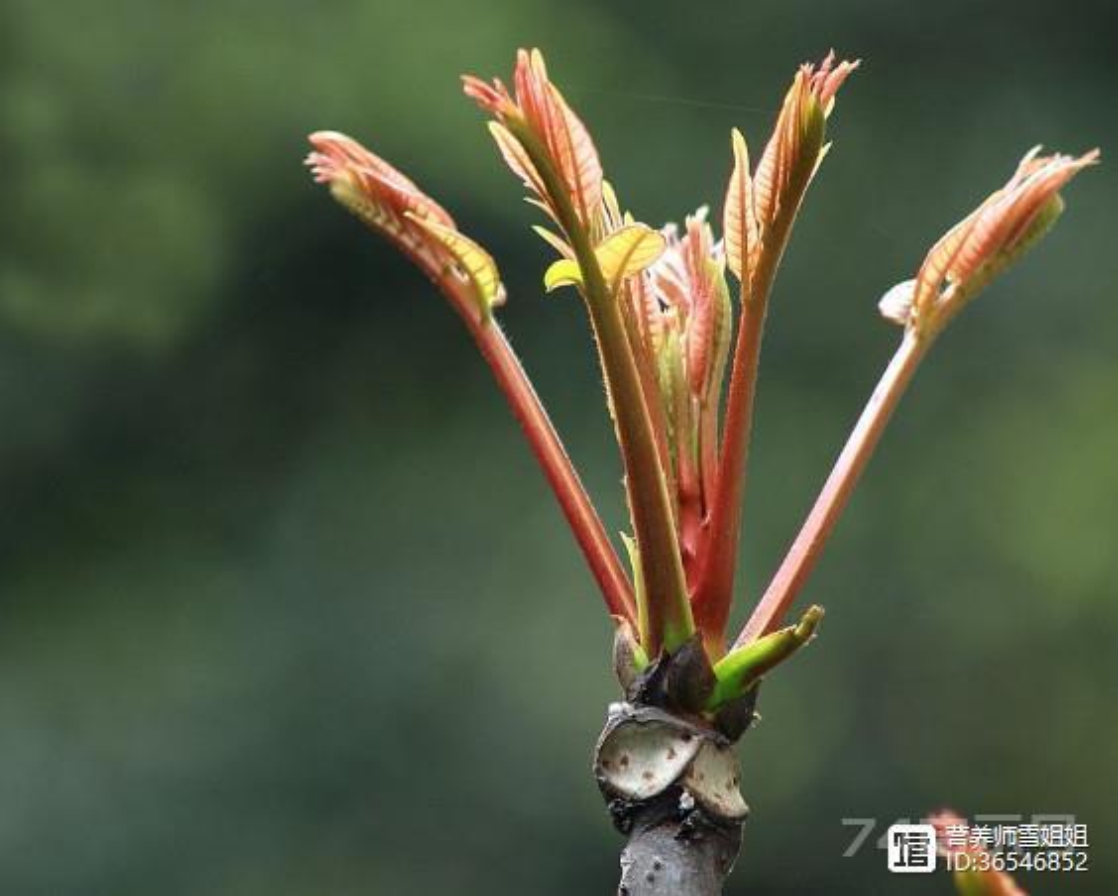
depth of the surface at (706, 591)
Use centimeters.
I'd say 38.0 centimeters.
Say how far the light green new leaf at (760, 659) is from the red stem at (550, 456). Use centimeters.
4.4 centimeters or so.
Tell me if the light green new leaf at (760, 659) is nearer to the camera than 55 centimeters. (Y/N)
Y
